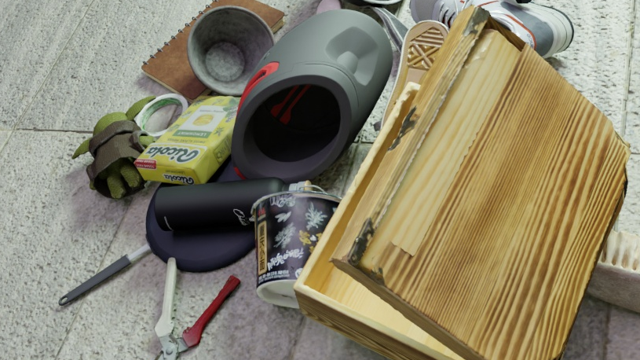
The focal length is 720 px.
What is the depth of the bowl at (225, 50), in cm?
116.0
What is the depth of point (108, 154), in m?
1.094
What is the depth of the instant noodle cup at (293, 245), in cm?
87.8
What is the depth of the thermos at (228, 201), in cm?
96.4
